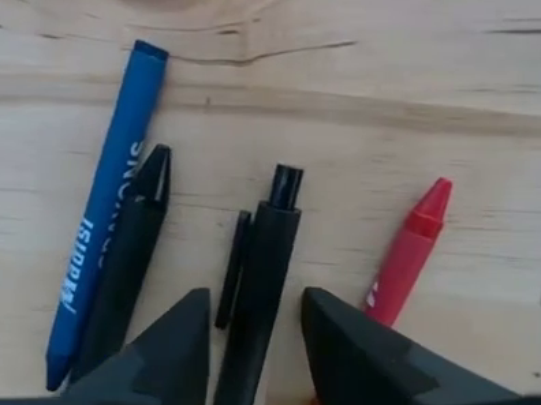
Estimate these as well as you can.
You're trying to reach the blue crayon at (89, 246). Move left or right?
Going by the photo, left.
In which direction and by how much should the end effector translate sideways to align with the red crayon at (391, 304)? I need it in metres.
Looks like 0.029 metres right.
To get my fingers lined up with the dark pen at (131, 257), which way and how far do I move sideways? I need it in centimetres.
From here, 3.0 centimetres left.
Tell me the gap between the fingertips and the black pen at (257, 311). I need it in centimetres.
0.8 centimetres in a straight line.
